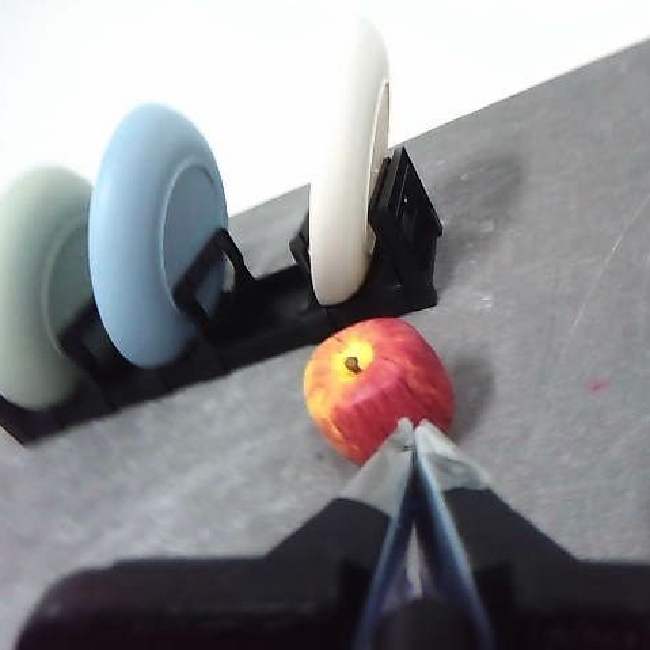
Question: How far away from the fingertips is the apple? Measure in millimeters. Answer in JSON.
Answer: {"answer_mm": 148}

Question: Give the lateral move that would center the gripper on the light blue plate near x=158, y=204. Measure in millimeters. Answer in JSON. Use signs: + is right.
Answer: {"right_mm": -170}

Question: Give the depth of the light blue plate relative to the camera. Measure in millimeters. Answer in JSON.
Answer: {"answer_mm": 407}

